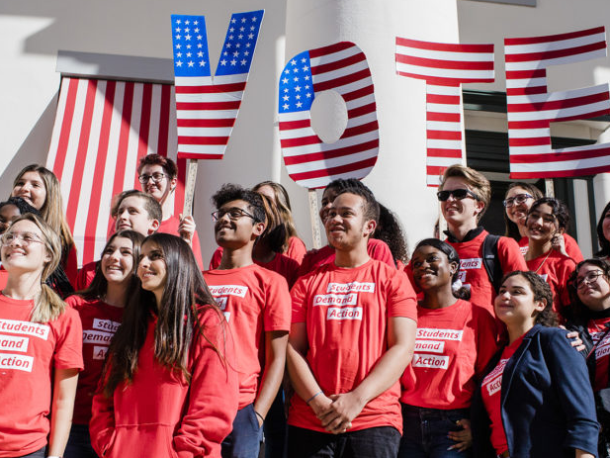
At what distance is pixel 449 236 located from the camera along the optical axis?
492cm

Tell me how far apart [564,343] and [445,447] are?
27.5 inches

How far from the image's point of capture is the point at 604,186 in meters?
8.71

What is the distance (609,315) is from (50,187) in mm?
2925

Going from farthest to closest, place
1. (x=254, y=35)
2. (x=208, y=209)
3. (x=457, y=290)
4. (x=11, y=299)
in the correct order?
(x=208, y=209) > (x=254, y=35) > (x=457, y=290) > (x=11, y=299)

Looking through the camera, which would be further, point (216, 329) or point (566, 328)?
point (566, 328)

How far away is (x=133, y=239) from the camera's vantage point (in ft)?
13.0

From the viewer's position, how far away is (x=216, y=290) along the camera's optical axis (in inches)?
151

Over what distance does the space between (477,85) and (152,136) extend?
3.36 metres

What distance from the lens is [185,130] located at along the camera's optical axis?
5592 mm

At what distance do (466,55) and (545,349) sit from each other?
297cm

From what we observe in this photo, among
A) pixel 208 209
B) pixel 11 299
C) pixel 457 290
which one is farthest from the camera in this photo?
pixel 208 209

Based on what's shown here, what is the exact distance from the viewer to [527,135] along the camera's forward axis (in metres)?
6.09

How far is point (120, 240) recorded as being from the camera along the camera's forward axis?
3.91 m

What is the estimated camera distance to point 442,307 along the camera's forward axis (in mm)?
4225

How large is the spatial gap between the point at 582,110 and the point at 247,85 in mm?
3503

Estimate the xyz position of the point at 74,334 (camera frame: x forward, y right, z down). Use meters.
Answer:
(3.55, -0.95, 0.44)

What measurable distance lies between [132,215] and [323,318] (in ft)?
3.97

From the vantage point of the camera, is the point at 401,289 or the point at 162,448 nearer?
the point at 162,448

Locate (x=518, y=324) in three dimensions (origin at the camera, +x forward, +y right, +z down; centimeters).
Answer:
(396, 100, 45)

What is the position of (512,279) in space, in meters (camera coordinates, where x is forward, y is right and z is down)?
(4.03, 0.98, 0.24)

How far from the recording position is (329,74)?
6.08m

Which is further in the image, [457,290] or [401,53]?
[401,53]
